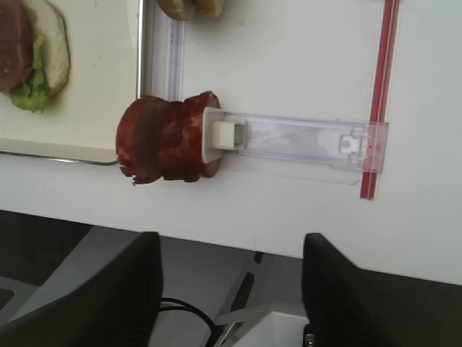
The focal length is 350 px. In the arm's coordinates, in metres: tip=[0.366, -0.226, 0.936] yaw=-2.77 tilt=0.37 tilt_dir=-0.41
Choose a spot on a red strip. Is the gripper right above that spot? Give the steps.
Red strip: at (379, 112)
Where the gripper would land: (287, 178)
Gap right in the picture ≈ 0.067 m
Gap up in the picture ≈ 0.053 m
Picture right, in the arm's axes = (cos(yaw), sin(yaw)) = (cos(-2.77), sin(-2.77)) = (-0.932, -0.363)
Picture up, in the arm's axes = (-sin(yaw), cos(yaw)) = (0.363, -0.932)
Move = gap right * picture right + gap up * picture up = 0.067 * (-0.932, -0.363) + 0.053 * (0.363, -0.932) = (-0.043, -0.074) m
Goal = tip + move = (0.366, -0.226) + (-0.043, -0.074) = (0.323, -0.300) m
Distance to move = sqrt((-0.043)^2 + (-0.074)^2) = 0.086 m
Lined up (within 0.02 m)? 0.086 >= 0.02, so no
